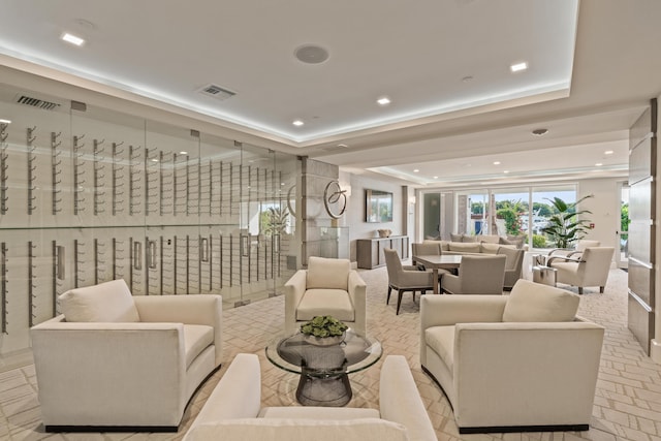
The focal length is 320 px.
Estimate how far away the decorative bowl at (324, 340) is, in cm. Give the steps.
Endpoints: (302, 340), (345, 339)
Actual size ≈ 30.7 cm
Size in pixels = sqrt((345 - 302)^2 + (340 - 339)^2) = 43 px
Distance from the camera = focal length * actual size / size in pixels = 320 * 30.7 / 43 = 228.5 cm
